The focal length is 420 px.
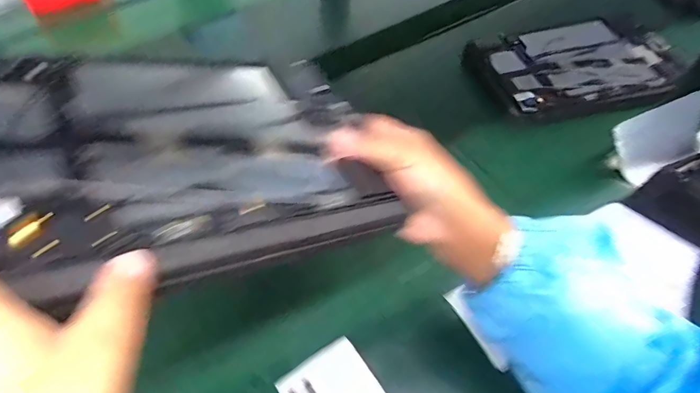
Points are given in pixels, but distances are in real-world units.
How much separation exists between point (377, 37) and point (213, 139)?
66.4 centimetres

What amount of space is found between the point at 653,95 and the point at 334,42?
0.678 metres

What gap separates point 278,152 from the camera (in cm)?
26.0

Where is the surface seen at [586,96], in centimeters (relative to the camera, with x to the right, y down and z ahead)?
(30.0, -12.8, 57.4)

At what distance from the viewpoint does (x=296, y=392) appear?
0.356m

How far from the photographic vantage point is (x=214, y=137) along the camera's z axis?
0.807 feet

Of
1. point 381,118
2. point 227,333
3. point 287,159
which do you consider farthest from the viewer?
point 227,333

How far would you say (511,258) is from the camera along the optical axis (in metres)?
0.278

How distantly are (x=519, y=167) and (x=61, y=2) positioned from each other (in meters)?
0.756

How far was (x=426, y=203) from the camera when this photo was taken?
0.283 metres

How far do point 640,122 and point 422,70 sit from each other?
32.2cm

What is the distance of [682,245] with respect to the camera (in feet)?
1.413

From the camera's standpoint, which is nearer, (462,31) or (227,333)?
(227,333)

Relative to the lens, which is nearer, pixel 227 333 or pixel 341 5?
pixel 227 333

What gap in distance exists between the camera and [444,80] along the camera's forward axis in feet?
2.113

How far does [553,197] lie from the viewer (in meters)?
0.573

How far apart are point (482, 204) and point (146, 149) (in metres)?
0.209

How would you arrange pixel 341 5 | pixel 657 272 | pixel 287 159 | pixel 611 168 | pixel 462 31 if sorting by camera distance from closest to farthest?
pixel 287 159
pixel 657 272
pixel 611 168
pixel 462 31
pixel 341 5

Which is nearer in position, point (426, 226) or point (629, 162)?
point (426, 226)

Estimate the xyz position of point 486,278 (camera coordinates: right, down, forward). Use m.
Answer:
(0.087, 0.053, 0.285)

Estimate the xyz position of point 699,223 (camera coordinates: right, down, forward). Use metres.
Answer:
(0.317, 0.024, 0.419)

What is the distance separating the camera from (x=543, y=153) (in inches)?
21.68

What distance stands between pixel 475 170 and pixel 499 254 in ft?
1.201
